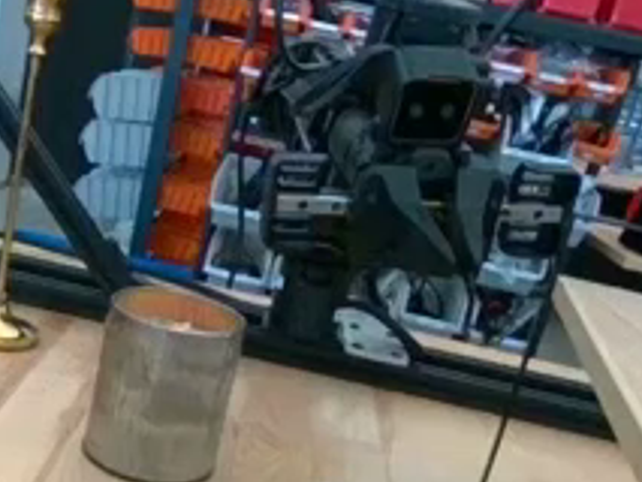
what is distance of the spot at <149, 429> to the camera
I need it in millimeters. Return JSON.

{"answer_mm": 504}

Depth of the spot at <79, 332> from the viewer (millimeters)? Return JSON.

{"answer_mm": 716}

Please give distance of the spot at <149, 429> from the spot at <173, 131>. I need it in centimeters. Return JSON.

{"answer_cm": 254.8}

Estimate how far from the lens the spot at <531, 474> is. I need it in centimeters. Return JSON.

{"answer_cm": 66.6}

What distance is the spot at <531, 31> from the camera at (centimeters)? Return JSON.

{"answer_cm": 236.8}

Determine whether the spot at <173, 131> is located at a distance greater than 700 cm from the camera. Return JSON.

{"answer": false}

